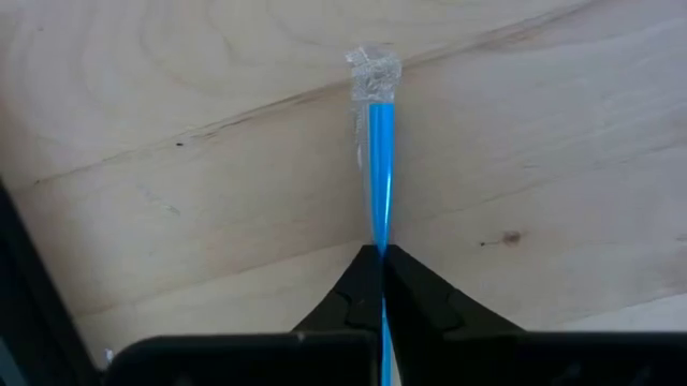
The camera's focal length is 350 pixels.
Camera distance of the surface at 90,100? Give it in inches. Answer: 3.9
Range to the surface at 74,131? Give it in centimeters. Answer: 10.1
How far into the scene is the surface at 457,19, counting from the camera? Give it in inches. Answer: 3.6
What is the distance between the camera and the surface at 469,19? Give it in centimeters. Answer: 9.2
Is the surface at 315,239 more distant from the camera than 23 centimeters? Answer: No.
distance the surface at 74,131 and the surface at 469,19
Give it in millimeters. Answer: 116
